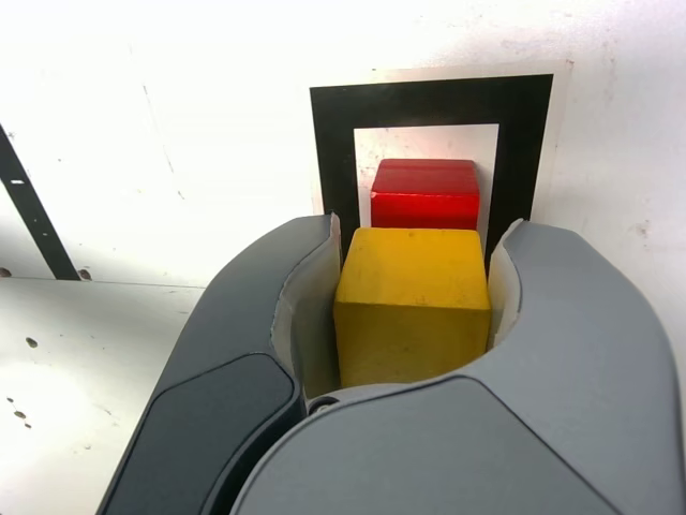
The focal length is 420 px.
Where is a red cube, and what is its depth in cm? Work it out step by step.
Location: (424, 194)
Endpoints: (371, 194), (479, 194)
Apparent span = 479 - 371 = 108 px
Physical span ~ 3.9 cm
Depth = focal length * physical span / apparent span = 420 * 3.9 / 108 = 15.2 cm
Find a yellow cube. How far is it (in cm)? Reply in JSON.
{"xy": [413, 299], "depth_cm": 10.9}
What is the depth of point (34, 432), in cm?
39.6
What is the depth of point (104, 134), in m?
0.210
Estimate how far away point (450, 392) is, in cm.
6.2
